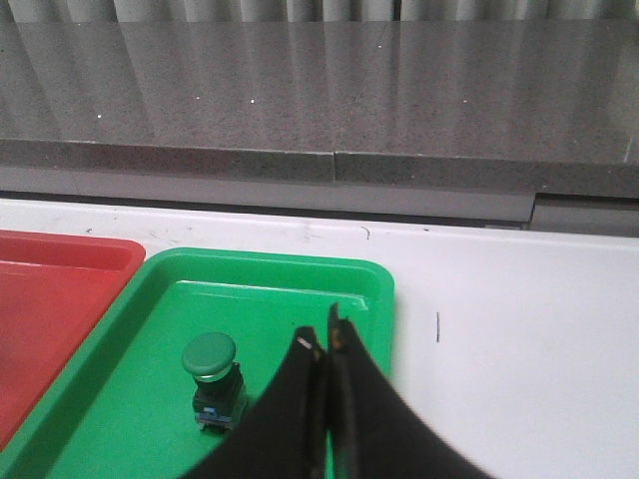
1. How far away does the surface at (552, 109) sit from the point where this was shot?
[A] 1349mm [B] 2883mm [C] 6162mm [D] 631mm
D
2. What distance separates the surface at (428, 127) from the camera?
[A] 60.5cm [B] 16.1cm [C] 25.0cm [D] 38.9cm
A
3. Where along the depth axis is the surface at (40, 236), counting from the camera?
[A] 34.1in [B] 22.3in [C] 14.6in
B
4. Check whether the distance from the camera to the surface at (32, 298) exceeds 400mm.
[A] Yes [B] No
A
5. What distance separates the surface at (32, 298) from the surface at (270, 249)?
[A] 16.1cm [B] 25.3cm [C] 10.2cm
B
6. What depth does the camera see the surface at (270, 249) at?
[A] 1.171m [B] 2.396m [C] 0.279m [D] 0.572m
D
